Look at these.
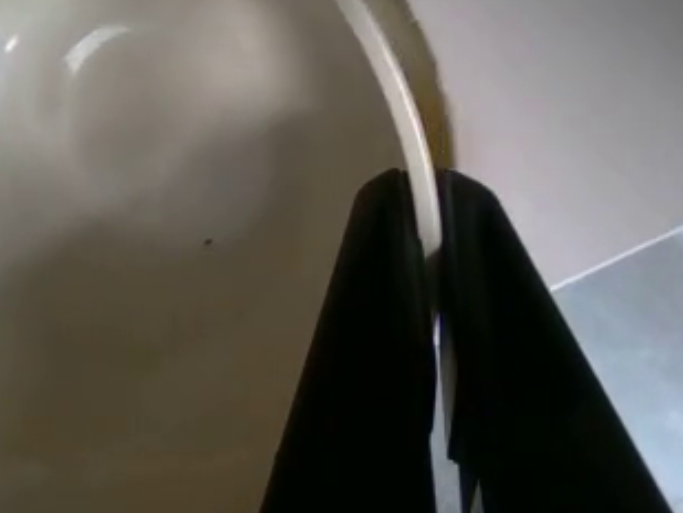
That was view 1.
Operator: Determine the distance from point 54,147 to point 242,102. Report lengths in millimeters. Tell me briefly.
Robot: Roughly 50mm in a straight line.
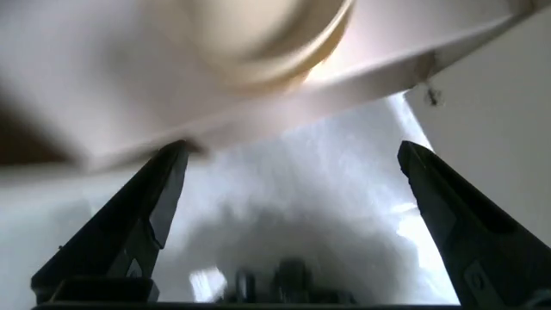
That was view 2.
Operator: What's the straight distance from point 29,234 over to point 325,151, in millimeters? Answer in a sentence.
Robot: The distance is about 645mm.
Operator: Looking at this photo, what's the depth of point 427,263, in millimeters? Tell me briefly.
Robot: 633mm from the camera.
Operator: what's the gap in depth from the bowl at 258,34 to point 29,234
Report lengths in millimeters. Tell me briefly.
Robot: Estimated 333mm.
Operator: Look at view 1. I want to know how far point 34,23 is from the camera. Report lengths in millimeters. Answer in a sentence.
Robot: The depth is 167mm.
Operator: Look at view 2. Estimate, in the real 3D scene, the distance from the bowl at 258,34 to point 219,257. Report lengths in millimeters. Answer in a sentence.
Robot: It comes to 590mm.
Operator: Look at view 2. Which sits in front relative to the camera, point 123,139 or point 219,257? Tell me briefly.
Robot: Point 123,139.
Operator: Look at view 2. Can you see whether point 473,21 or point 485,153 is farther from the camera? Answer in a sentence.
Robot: My answer is point 485,153.
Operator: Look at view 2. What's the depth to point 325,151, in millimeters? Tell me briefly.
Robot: 639mm.
